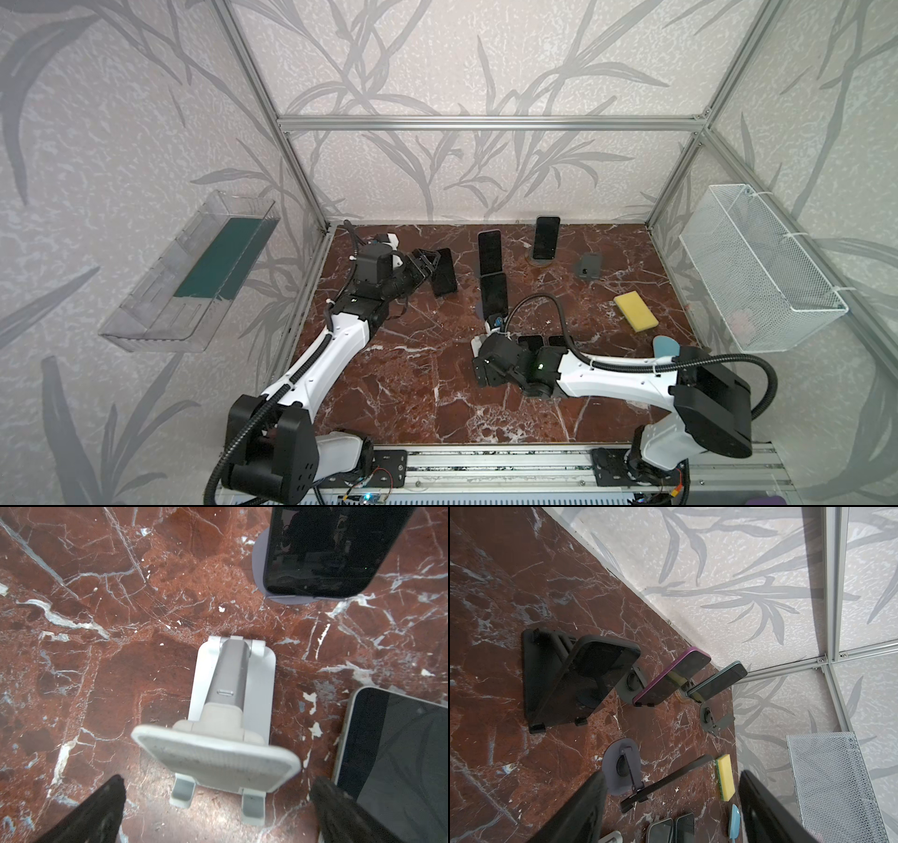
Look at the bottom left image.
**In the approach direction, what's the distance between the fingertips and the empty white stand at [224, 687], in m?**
Estimated 0.03 m.

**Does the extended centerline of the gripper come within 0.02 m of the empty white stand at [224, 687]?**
No.

